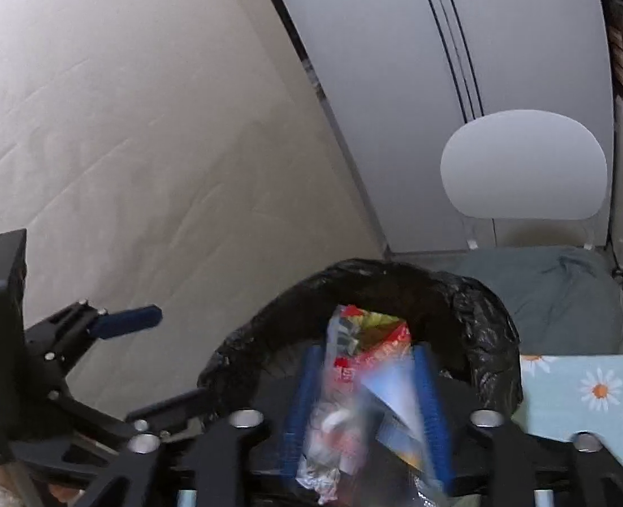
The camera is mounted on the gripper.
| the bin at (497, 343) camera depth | 191 millimeters. |
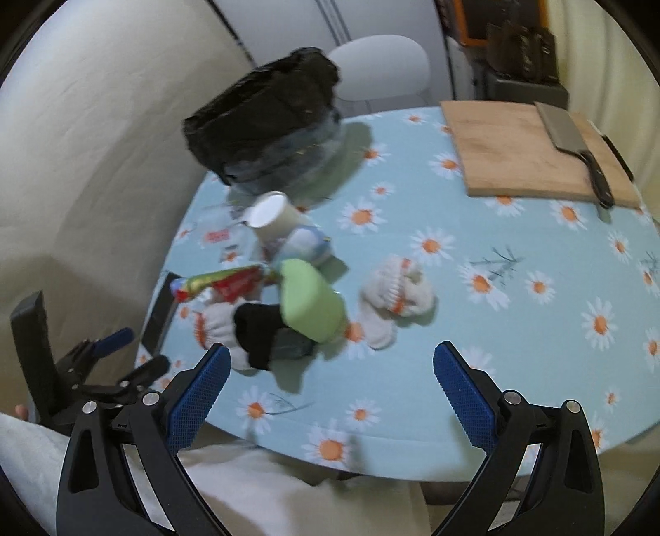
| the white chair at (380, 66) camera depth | 695 millimeters. |
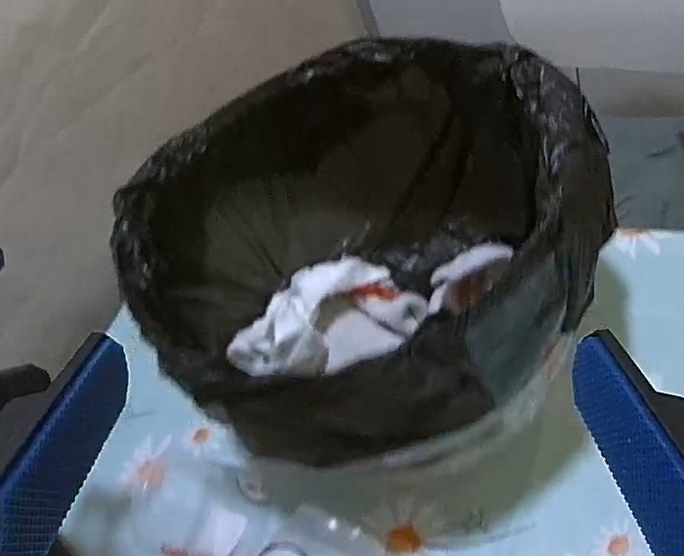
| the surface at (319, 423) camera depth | 229 millimeters. |
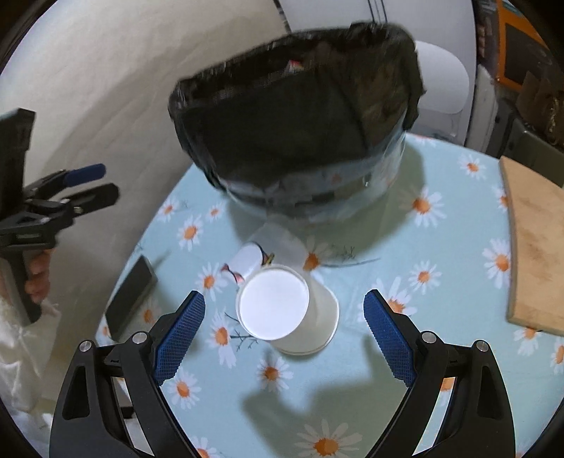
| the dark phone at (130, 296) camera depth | 296 millimeters. |
